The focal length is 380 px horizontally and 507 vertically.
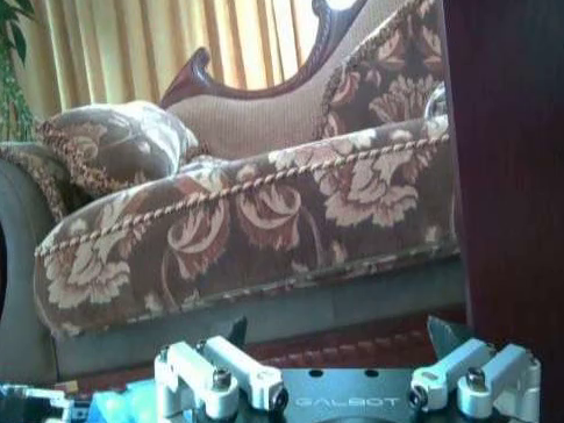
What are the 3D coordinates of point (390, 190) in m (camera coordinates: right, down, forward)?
(0.217, -0.032, 0.736)

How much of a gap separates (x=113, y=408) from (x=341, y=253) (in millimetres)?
435

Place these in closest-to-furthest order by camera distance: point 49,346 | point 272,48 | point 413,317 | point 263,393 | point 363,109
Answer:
point 263,393, point 413,317, point 49,346, point 363,109, point 272,48

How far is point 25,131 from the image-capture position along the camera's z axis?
1.920 m

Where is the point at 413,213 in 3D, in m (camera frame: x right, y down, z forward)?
(0.261, 0.002, 0.725)

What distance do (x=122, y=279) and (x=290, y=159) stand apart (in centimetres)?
39.8

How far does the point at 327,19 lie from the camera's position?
1.746 metres

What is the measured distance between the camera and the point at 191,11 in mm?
2404

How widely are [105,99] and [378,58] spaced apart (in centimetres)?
191.0

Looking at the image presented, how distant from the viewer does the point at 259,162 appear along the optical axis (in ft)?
2.658

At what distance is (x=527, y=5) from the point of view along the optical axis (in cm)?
41.1

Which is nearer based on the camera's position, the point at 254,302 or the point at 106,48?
the point at 254,302

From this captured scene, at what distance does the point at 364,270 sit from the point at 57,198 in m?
0.763

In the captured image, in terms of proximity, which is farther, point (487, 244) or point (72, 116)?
point (72, 116)

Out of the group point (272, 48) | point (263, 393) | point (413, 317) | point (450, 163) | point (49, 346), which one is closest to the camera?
point (263, 393)

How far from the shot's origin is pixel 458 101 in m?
0.437

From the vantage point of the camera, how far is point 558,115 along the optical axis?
0.414 metres

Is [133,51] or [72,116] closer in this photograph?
[72,116]

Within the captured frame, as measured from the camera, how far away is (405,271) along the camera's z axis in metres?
0.822

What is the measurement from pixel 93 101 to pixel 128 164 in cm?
179.0

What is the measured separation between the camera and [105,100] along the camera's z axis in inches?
100.28

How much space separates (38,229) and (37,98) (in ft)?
6.340

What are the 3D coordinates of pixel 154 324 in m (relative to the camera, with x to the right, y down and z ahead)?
(-0.295, 0.198, 0.913)
